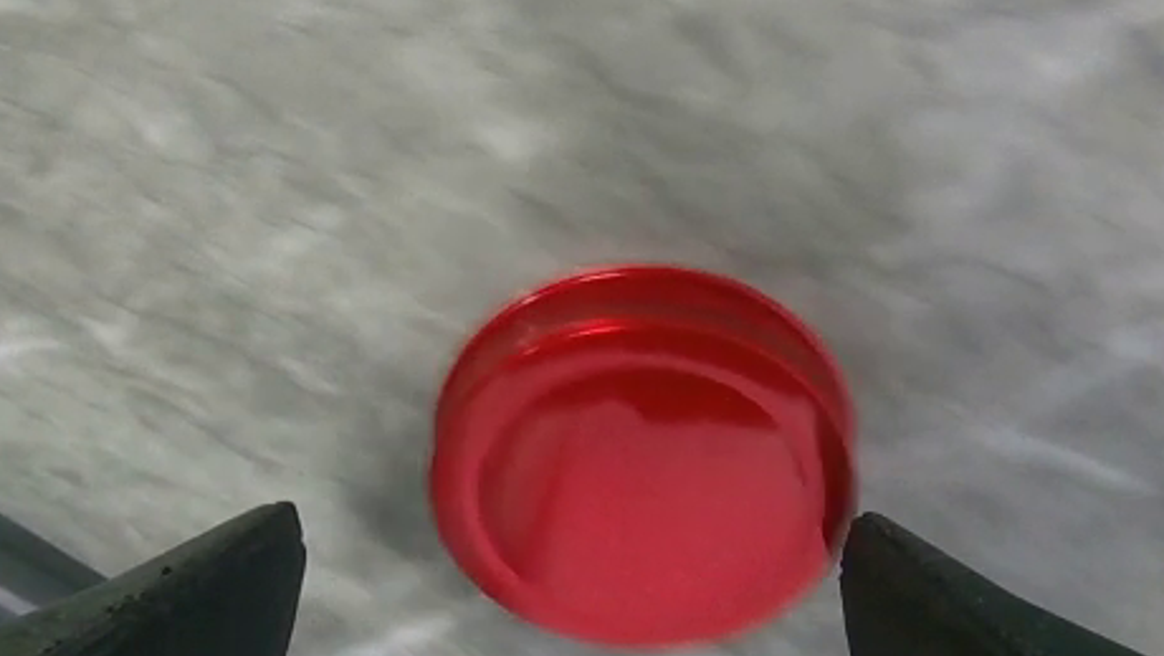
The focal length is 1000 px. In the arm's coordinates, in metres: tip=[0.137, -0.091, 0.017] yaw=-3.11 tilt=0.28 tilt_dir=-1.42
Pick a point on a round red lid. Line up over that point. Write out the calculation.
Round red lid: at (643, 426)
Going straight down, the gripper lands at: (563, 535)
Offset right in the image ≈ 0.012 m
Offset up in the image ≈ 0.020 m
Image right, in the arm's axes = (cos(yaw), sin(yaw)) = (cos(-3.11), sin(-3.11)) = (-1.000, -0.032)
Image up, in the arm's axes = (-sin(yaw), cos(yaw)) = (0.032, -1.000)
Move = offset right × image right + offset up × image up = 0.012 × (-1.000, -0.032) + 0.020 × (0.032, -1.000) = (-0.011, -0.020) m
New position = tip + move = (0.137, -0.091) + (-0.011, -0.020) = (0.126, -0.111) m
Distance to move = √((-0.011)² + (-0.020)²) = 0.023 m
Already lined up (within 0.02 m)? 0.023 ≥ 0.02, so no
